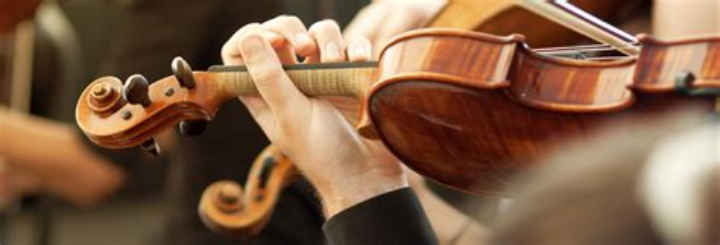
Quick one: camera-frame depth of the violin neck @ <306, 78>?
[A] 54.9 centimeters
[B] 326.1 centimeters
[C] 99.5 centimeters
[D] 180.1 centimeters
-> [D] 180.1 centimeters
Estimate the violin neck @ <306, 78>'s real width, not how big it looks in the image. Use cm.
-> 2.3 centimeters
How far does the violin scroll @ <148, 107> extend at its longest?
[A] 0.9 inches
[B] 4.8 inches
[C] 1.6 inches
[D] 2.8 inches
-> [B] 4.8 inches
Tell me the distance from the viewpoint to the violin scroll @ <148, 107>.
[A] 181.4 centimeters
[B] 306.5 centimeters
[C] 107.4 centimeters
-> [A] 181.4 centimeters
